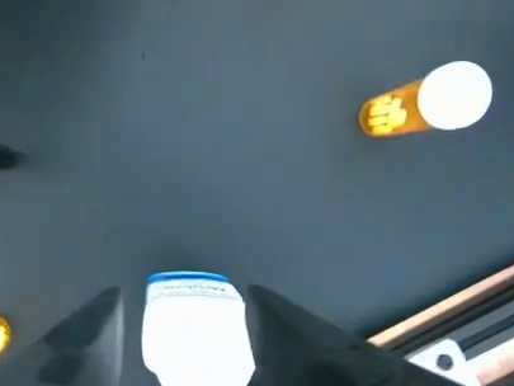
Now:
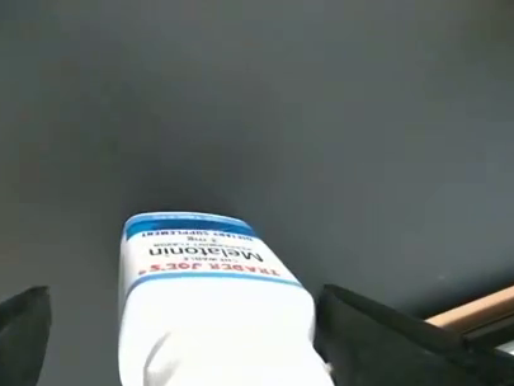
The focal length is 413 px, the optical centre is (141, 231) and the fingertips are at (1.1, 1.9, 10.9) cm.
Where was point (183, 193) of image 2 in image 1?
[182, 258]
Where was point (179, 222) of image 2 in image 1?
[181, 276]
